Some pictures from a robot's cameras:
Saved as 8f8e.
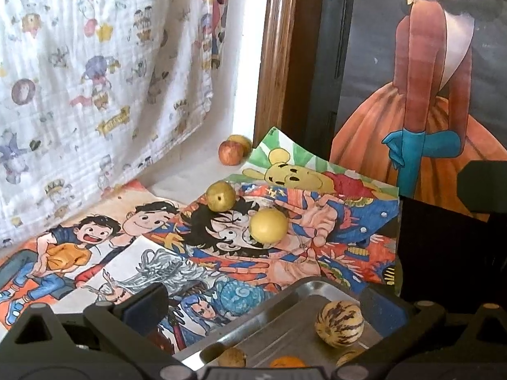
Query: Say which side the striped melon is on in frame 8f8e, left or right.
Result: Right.
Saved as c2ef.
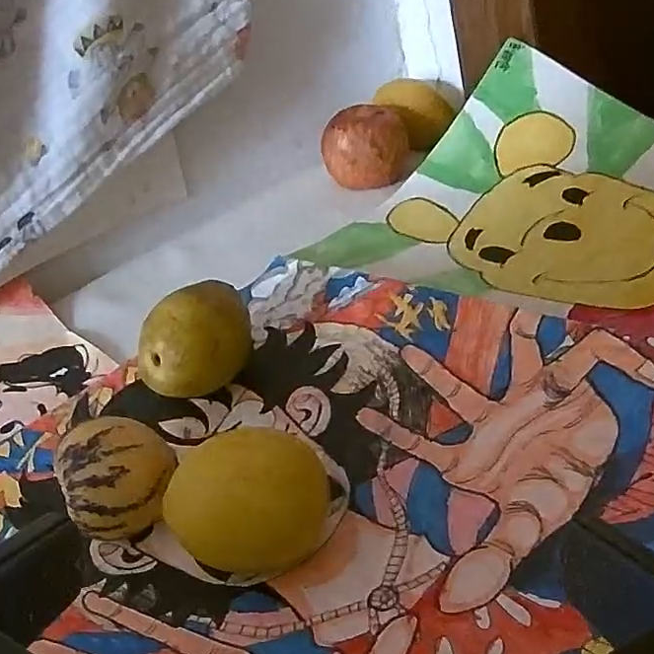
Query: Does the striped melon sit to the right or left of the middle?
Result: Left.
